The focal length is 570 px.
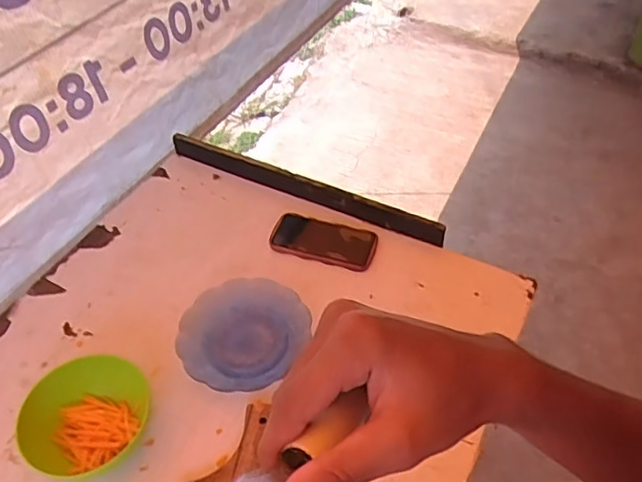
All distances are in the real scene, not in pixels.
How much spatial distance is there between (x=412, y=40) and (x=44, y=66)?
214.0 centimetres

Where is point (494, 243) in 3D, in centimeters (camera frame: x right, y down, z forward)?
(55.6, 0.7, 181.8)

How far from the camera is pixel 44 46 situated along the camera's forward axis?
86.2cm

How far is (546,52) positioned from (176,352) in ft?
7.538

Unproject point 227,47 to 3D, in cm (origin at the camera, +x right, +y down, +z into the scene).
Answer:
(-20.4, -42.1, 123.7)

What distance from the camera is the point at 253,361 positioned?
0.790m

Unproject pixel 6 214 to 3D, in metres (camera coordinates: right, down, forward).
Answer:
(-0.480, -0.040, 0.865)

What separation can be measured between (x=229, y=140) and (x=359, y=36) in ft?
2.960

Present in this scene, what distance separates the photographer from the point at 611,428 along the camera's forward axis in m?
0.301

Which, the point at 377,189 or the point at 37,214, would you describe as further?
the point at 377,189

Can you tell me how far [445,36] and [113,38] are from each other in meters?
2.093

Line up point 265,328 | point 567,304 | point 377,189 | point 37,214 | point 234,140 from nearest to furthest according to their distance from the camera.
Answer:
point 265,328
point 37,214
point 567,304
point 377,189
point 234,140

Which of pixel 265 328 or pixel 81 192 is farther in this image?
pixel 81 192

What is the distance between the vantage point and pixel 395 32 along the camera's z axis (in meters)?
2.745

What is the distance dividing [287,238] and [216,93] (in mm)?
471

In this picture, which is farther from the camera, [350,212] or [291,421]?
[350,212]

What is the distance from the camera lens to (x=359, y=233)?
0.941 m

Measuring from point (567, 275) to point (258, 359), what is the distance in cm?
129.2

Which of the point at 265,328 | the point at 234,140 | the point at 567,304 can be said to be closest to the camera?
the point at 265,328

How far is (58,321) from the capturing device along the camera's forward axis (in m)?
0.847

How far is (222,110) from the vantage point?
125.9cm

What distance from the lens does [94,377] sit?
72.6 centimetres

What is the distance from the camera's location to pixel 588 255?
70.95 inches
